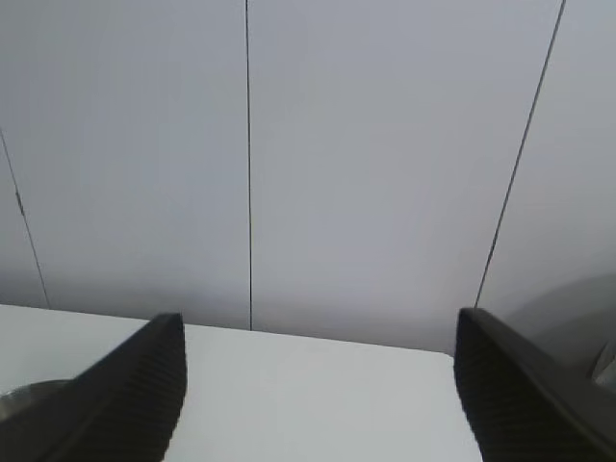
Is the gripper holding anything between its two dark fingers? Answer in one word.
No

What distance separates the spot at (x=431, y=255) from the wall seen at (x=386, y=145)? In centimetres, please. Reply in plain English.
20.3 cm or so.

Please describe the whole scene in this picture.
Two dark, blurry gripper fingers reach in from the bottom corners over a plain white surface. Behind it are large, smooth grey panels separated by thin dark vertical seams. A dark object with a curved rim is partly visible at the lower left, and there is a darker, shadowy area at the right edge.

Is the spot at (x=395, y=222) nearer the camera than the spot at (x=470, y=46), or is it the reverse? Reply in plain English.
The spot at (x=470, y=46) is nearer.

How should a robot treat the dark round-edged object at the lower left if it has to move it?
Get a fuller view of it first, since most of it is hidden or out of frame, then move it slowly.

